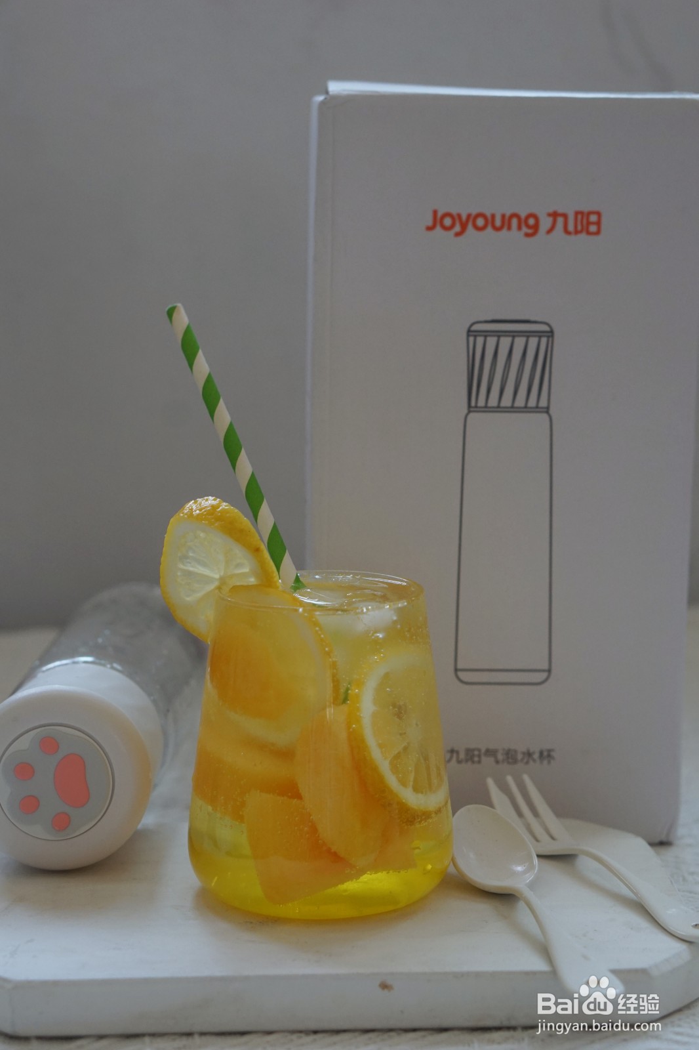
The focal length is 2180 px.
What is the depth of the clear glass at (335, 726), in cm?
76.4
